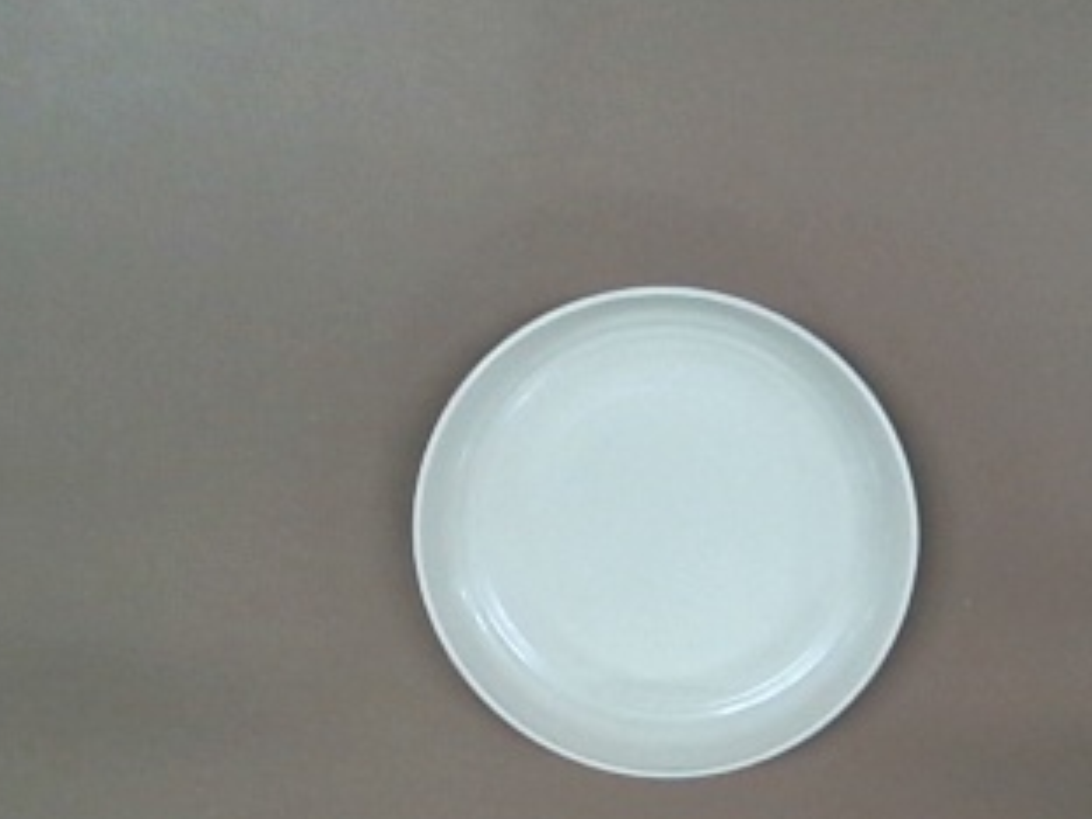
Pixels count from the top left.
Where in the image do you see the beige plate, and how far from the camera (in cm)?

(666, 533), 55.5 centimetres

